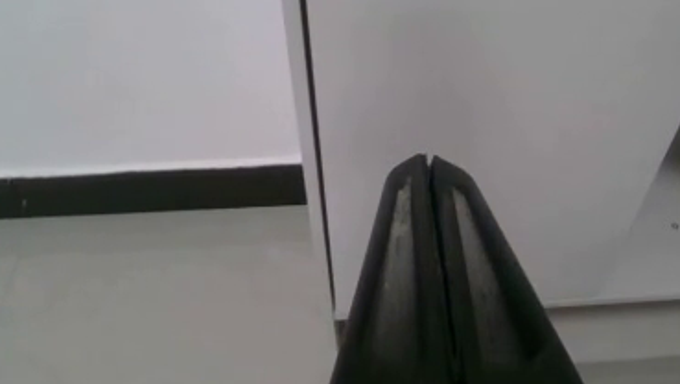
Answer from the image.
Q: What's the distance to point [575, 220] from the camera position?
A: 0.395m
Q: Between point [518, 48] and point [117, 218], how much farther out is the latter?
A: 0.394m
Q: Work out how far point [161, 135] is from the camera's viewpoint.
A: 0.625m
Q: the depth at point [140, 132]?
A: 0.622m
